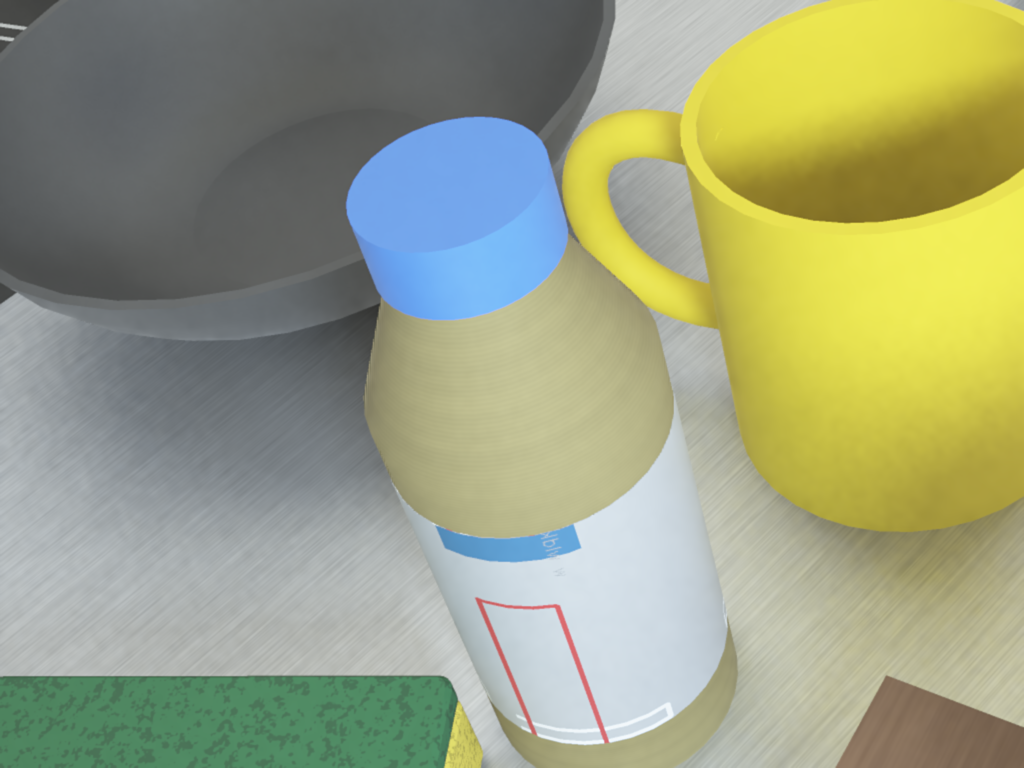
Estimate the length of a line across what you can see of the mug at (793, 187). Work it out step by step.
Physical span ≈ 9.9 cm
Endpoints: (793, 13), (793, 502)
Span in the image = 502 - 13 = 489 px
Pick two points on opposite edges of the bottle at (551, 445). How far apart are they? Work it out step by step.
Physical span ≈ 4.7 cm
Endpoints: (393, 485), (678, 414)
Span in the image = √((678 - 393)² + (485 - 414)²) = 294 px
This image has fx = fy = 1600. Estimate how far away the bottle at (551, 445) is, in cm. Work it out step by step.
Distance = focal length · physical span / span in the image = 1600 · 4.7 / 294 = 25.6 cm
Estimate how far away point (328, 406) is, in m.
0.391
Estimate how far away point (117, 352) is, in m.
0.425
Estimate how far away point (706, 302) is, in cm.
35.1
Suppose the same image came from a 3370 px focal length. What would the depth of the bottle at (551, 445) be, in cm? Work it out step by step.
Distance = focal length · physical span / span in the image = 3370 · 4.7 / 294 = 53.9 cm
